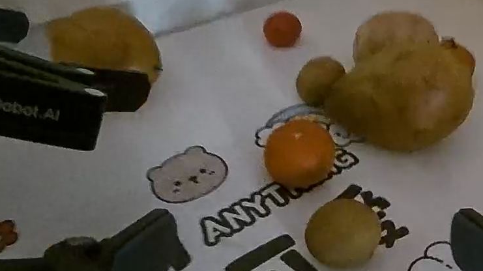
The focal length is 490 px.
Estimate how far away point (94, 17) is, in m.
0.248
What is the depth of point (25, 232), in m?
0.188
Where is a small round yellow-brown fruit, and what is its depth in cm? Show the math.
Position in the image: (343, 233)
Edges: (309, 218), (376, 248)
Apparent size = sqrt((376 - 309)^2 + (248 - 218)^2) = 73 px
Physical size ≈ 2.9 cm
Depth = focal length * physical size / apparent size = 490 * 2.9 / 73 = 19.5 cm
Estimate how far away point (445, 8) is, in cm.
38.5
